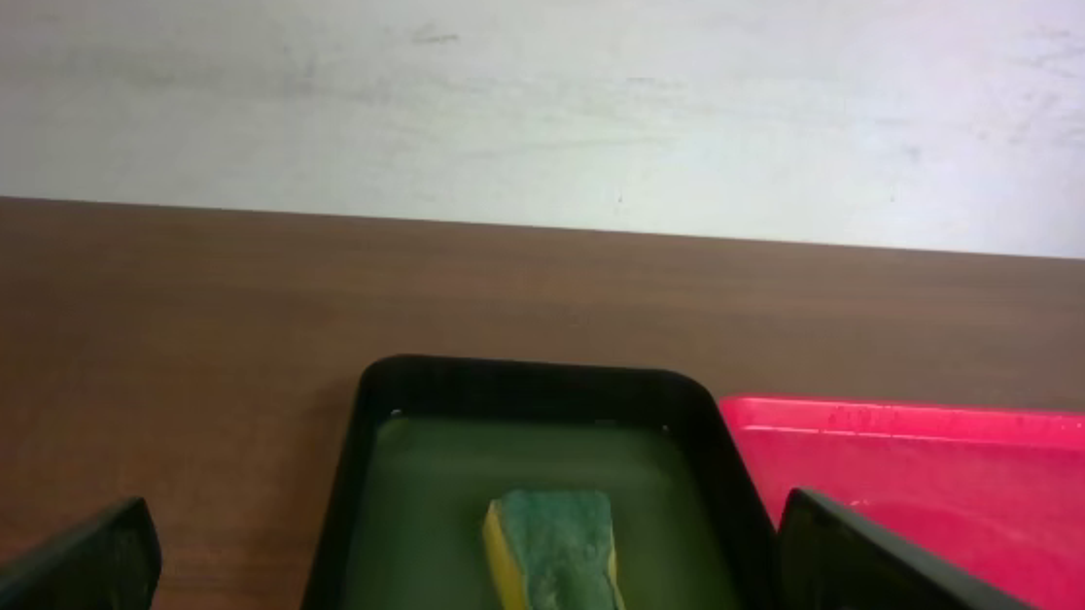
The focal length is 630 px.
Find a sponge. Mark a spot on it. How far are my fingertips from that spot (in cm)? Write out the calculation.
Where the fingertips would meet: at (466, 527), depth ≈ 9.5 cm
Sponge: at (545, 527), depth ≈ 26.7 cm
Forward = object depth − fingertip depth = 26.7 − 9.5 = 17.2 cm
Right of the fingertips ≈ 3.2 cm
Down from the fingertips ≈ 6.1 cm
Straight-line distance = √(forward² + right² + down²) = √(17.2² + 3.2² + 6.1²) = 18.5 cm
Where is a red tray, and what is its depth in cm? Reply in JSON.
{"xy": [969, 476], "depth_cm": 35.1}
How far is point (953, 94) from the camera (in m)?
0.557
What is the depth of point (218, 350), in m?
0.416
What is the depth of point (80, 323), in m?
0.434
